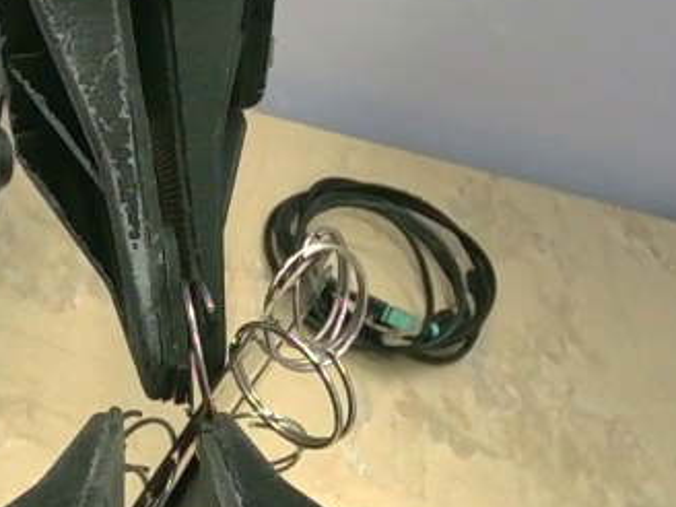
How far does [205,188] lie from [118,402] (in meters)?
0.385

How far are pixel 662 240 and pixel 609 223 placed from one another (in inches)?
2.32

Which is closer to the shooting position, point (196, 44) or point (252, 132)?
point (196, 44)

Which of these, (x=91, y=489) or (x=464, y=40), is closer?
(x=91, y=489)

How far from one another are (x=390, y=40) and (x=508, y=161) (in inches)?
7.37

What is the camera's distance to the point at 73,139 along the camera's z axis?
0.165 m

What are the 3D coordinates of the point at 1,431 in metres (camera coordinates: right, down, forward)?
(-0.184, 0.098, 0.465)

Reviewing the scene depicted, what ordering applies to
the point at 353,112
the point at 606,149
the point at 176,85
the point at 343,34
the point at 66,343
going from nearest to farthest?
the point at 176,85 < the point at 66,343 < the point at 343,34 < the point at 353,112 < the point at 606,149

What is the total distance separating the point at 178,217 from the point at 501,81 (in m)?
0.691

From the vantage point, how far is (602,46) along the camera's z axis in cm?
80.0

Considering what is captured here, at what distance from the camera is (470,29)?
765 mm

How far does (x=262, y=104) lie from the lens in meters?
0.787

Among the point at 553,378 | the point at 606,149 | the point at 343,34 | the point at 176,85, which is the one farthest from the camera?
the point at 606,149

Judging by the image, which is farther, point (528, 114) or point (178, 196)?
point (528, 114)

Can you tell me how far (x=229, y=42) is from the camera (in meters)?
0.155

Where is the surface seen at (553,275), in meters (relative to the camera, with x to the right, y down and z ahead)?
(0.172, 0.018, 0.782)

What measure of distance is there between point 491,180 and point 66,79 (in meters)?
0.719

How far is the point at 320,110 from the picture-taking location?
2.628ft

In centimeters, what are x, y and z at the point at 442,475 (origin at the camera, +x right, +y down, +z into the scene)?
(6.2, 13.9, 58.5)

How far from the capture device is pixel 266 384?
568mm

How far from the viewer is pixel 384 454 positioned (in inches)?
22.61

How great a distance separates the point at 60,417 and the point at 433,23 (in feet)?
1.479

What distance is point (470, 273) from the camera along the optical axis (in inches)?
28.47
